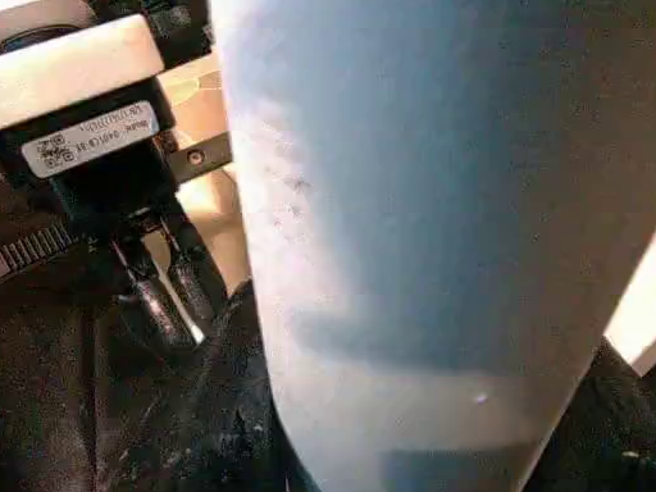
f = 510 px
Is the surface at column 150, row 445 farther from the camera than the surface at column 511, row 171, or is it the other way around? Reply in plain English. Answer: The surface at column 150, row 445 is further away.
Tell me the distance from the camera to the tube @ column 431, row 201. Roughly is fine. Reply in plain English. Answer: Roughly 4 cm.
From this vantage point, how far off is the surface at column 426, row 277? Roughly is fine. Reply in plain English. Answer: 5 cm from the camera.
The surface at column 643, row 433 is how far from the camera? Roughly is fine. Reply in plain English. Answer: That's 6 cm.
